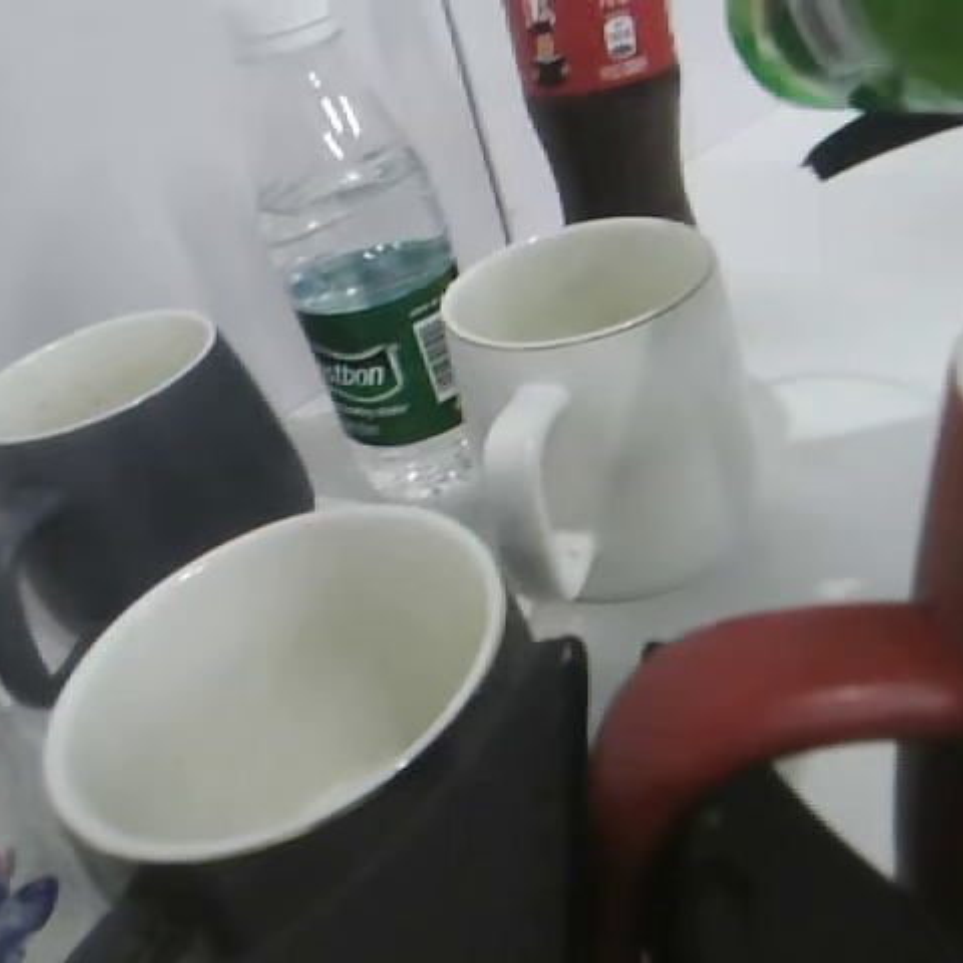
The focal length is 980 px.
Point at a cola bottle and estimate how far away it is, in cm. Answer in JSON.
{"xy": [598, 103], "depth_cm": 35.4}
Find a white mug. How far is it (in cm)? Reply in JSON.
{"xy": [618, 402], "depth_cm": 25.5}
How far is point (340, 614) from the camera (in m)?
0.207
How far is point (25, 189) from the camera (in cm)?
34.8
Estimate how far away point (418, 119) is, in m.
0.460
